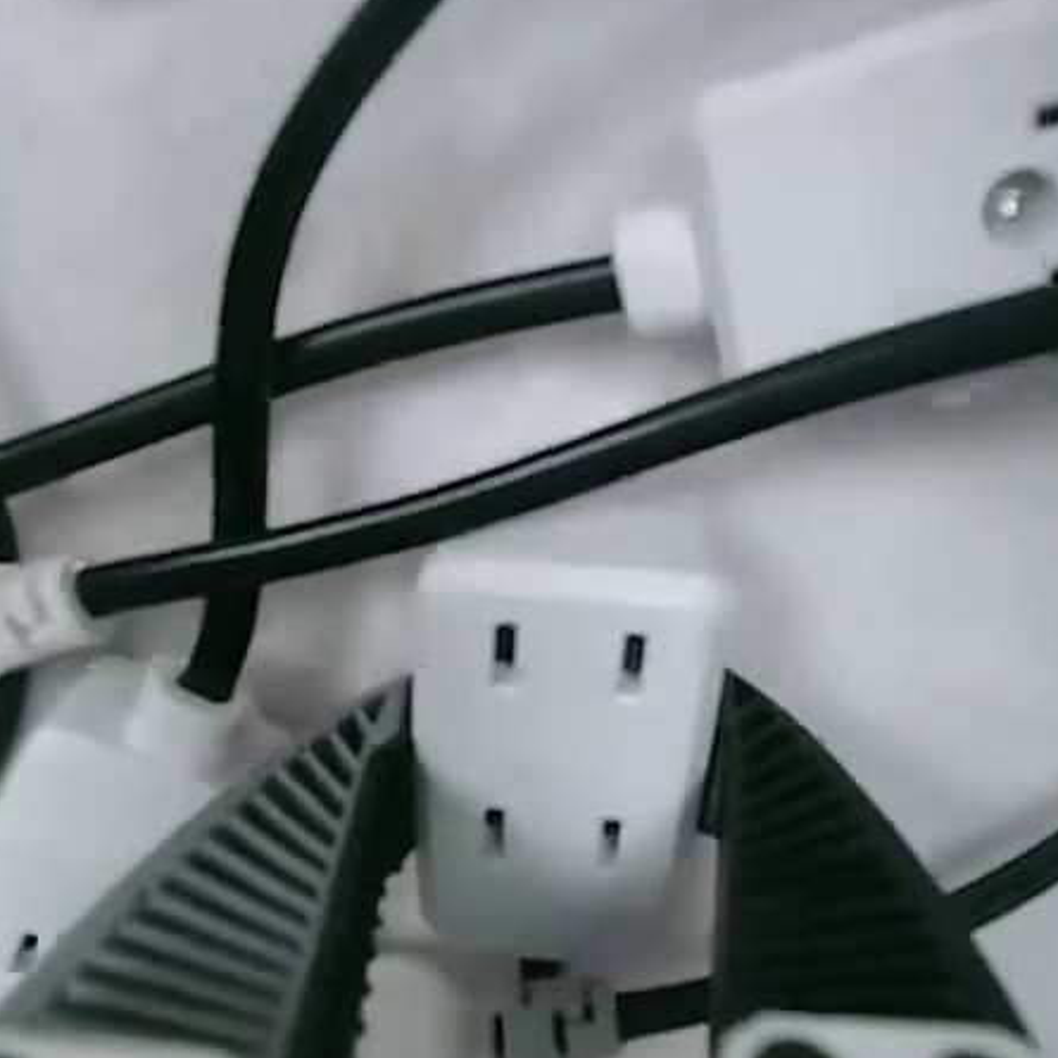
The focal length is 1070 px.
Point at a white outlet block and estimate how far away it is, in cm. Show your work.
Location: (562, 766)
Endpoints: (417, 750), (704, 765)
Size in pixels = √((704 − 417)² + (765 − 750)²) = 287 px
Physical size ≈ 2.8 cm
Distance = focal length × physical size ÷ size in pixels = 1070 × 2.8 ÷ 287 = 10.4 cm
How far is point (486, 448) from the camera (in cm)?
11.6
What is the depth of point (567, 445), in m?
0.10
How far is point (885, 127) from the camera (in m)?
0.08
